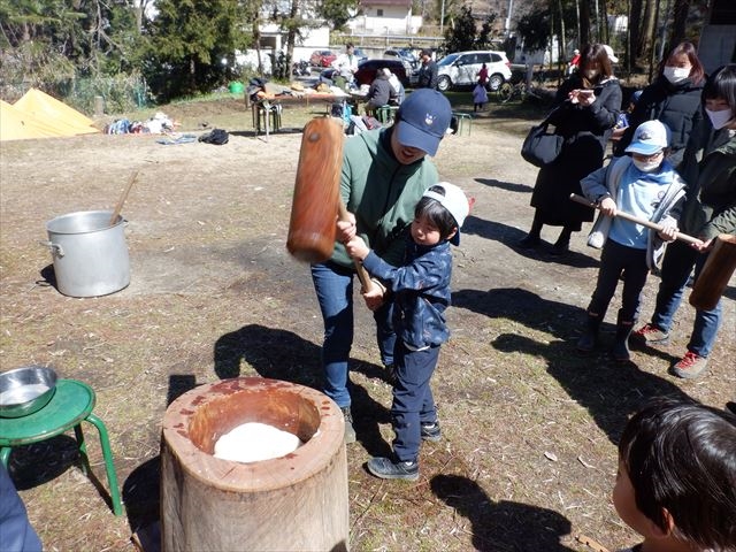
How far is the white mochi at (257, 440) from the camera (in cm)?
201.6
